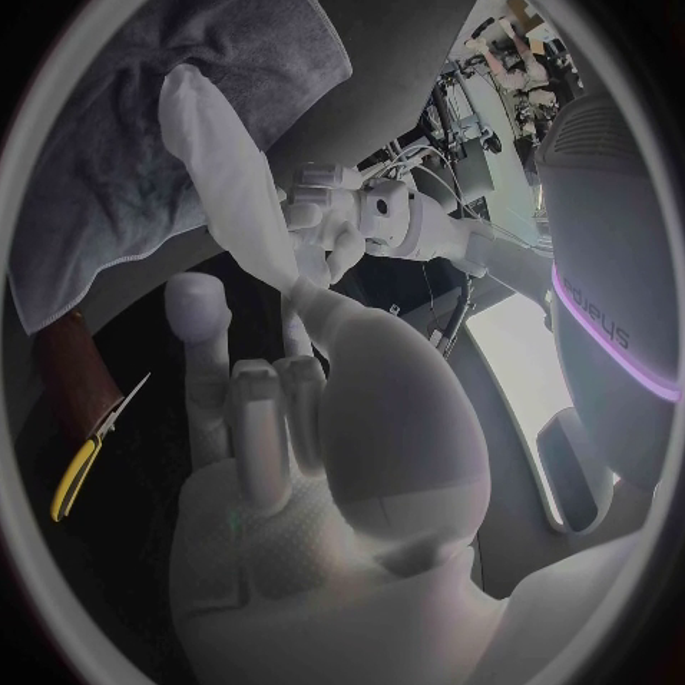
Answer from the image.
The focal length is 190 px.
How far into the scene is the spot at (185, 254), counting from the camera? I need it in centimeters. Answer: 28.1 centimeters
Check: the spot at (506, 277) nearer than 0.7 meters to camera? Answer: Yes
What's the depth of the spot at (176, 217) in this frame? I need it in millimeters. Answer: 172 millimeters
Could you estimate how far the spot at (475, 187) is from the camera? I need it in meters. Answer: 1.008 meters
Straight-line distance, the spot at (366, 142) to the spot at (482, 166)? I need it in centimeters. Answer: 117.8 centimeters
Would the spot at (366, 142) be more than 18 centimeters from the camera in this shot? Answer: Yes
